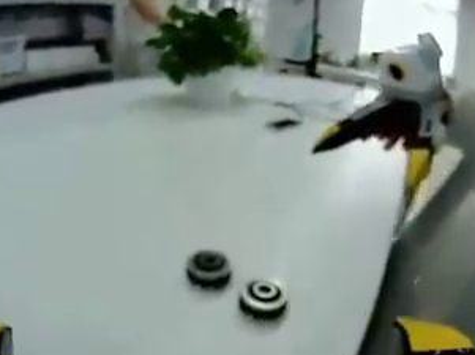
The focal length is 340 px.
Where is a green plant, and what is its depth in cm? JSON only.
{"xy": [198, 44], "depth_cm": 90.2}
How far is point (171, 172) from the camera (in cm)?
54.7
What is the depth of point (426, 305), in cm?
25.8
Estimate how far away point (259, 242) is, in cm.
37.7
